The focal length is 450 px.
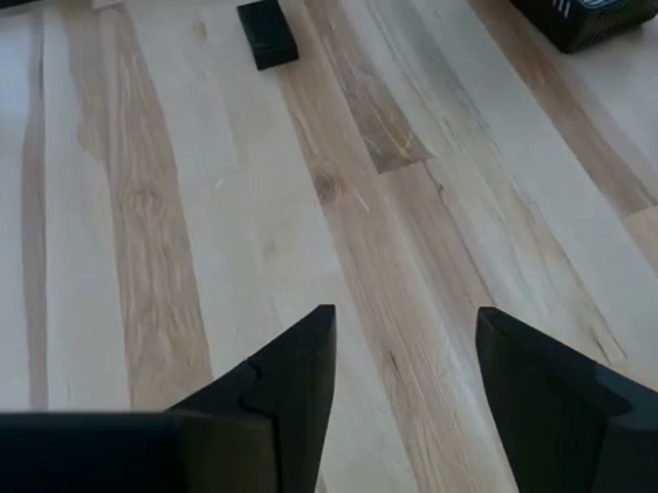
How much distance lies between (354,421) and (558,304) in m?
0.133

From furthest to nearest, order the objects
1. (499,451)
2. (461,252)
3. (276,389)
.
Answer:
(461,252)
(499,451)
(276,389)

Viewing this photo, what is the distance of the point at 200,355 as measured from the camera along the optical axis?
0.258 metres

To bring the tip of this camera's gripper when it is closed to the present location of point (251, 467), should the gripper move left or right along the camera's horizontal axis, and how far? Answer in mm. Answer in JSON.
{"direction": "left", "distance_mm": 29}

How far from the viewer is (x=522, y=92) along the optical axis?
32.0 centimetres

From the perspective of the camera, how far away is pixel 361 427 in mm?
230

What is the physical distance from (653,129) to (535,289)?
157 mm

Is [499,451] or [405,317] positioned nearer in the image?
[499,451]

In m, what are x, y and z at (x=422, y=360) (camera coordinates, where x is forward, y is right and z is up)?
(0.242, 0.052, -0.063)

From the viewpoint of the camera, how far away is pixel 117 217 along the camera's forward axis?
308 millimetres

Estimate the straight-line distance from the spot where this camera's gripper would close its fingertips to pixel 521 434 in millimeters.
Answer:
36

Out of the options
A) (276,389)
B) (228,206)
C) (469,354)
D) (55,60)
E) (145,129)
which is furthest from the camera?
(55,60)

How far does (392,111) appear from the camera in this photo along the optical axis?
32.5 centimetres

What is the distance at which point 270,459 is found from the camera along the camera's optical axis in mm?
59

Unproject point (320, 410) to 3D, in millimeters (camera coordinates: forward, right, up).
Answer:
(87, -2, -32)

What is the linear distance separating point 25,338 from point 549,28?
0.418 m

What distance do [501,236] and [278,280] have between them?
140 millimetres

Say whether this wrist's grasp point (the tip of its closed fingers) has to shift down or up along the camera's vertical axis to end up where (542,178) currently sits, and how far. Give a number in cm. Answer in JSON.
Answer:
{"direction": "up", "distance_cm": 6.4}

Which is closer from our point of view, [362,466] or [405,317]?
[362,466]

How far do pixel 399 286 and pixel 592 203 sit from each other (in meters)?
0.138

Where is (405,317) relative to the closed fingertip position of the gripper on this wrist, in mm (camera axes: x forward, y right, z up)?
(146, 24, -21)

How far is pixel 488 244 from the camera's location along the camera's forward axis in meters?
0.269

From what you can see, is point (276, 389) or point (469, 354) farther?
point (469, 354)

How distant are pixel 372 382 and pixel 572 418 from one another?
185 mm

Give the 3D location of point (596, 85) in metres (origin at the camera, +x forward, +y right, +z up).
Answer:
(0.316, 0.200, 0.120)

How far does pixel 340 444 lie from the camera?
0.748 feet

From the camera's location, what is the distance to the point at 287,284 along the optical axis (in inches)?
10.72
